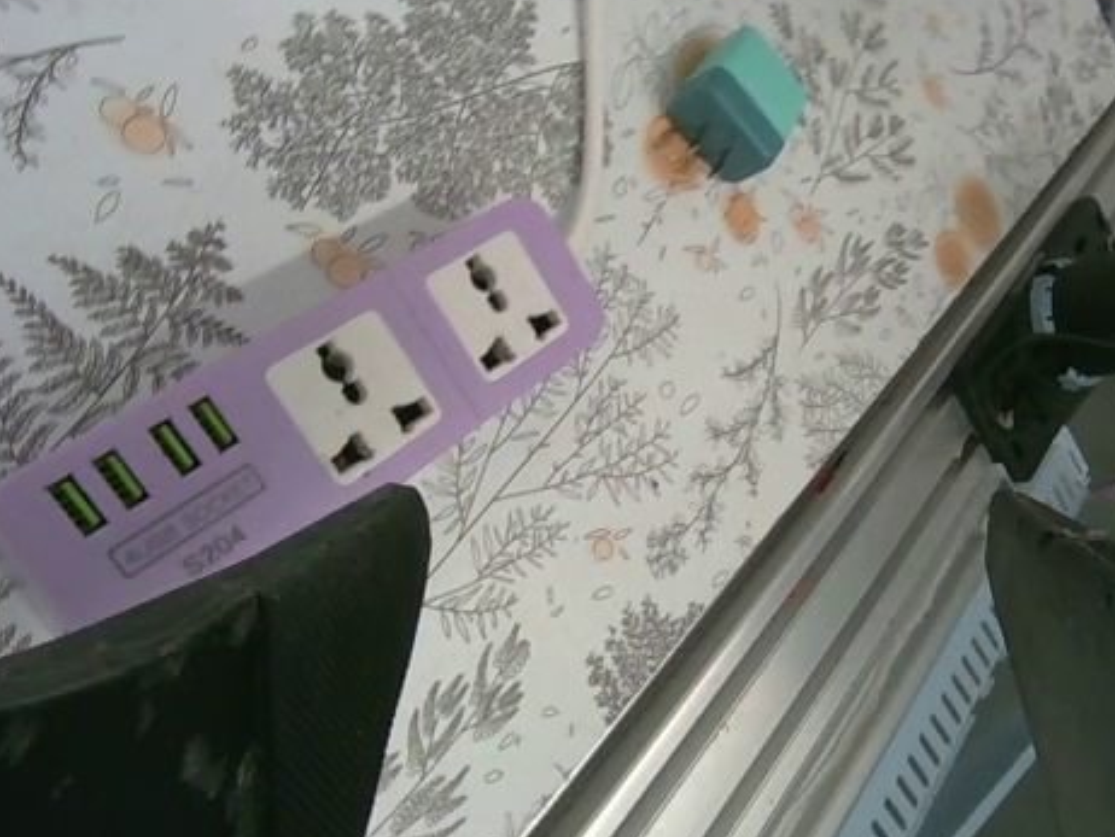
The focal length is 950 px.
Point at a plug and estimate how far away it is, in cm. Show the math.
Position in the image: (353, 391)
Edge pixels: (318, 340), (393, 453)
Size in the image = √((393 - 318)² + (453 - 340)²) = 136 px
True size ≈ 3.3 cm
Distance from the camera = focal length × true size / size in the image = 950 × 3.3 / 136 = 23.1 cm
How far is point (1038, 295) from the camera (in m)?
0.49
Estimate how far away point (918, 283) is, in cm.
44.9
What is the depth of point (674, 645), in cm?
32.3
